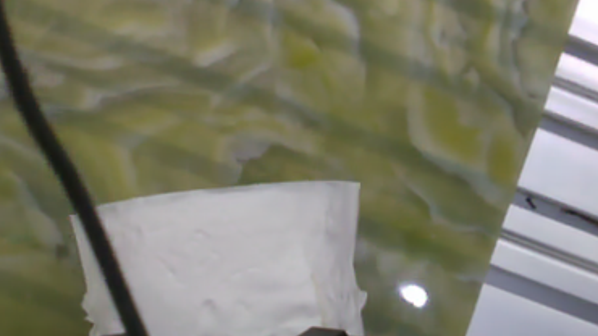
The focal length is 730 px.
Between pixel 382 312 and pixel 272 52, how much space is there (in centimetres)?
13.2

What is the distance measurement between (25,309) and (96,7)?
14.1cm

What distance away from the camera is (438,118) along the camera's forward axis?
0.357m

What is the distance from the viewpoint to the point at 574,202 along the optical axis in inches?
14.48

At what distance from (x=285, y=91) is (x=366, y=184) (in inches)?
2.30

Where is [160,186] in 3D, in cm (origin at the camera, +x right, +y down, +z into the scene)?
(-6.4, 0.9, 33.3)

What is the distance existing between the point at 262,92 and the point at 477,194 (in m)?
0.113

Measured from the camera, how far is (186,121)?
336 mm

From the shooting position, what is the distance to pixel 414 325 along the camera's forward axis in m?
0.350

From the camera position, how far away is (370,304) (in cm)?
34.7

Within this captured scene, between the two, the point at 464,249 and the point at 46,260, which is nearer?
the point at 46,260

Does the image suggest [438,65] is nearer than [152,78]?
No

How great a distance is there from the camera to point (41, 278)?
12.68 inches

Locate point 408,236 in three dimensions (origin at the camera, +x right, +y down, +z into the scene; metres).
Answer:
(0.051, 0.032, 0.351)

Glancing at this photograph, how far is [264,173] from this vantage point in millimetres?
341

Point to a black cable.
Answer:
(29, 107)

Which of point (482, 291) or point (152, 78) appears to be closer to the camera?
point (152, 78)

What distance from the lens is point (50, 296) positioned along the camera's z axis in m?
0.323
